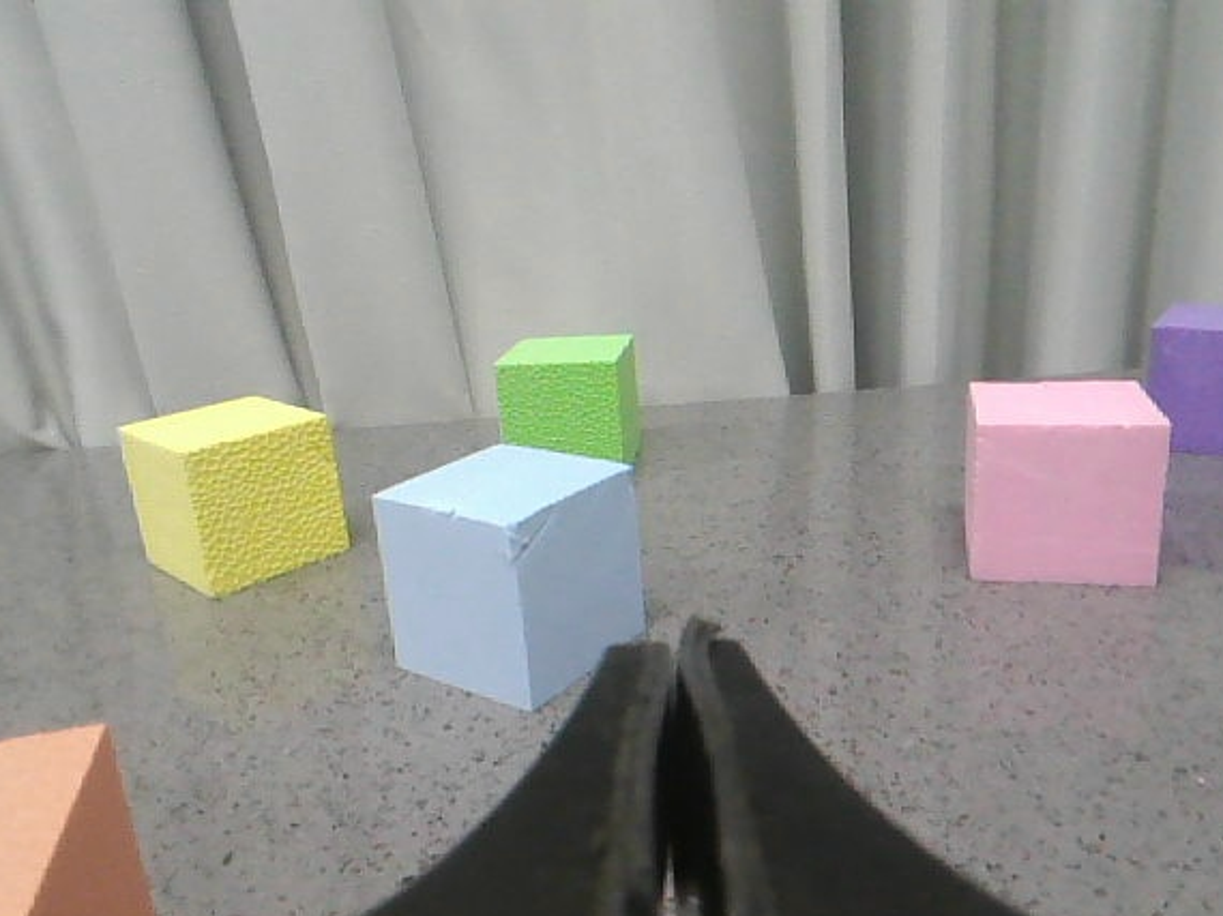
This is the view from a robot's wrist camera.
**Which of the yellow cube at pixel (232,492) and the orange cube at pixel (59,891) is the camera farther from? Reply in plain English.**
For the yellow cube at pixel (232,492) versus the orange cube at pixel (59,891), the deeper object is the yellow cube.

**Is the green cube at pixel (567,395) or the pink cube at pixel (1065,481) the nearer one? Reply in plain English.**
For the green cube at pixel (567,395) versus the pink cube at pixel (1065,481), closer to the camera is the pink cube.

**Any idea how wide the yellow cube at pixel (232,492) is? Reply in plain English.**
A grasp on the yellow cube at pixel (232,492) requires a jaw opening of about 86 mm.

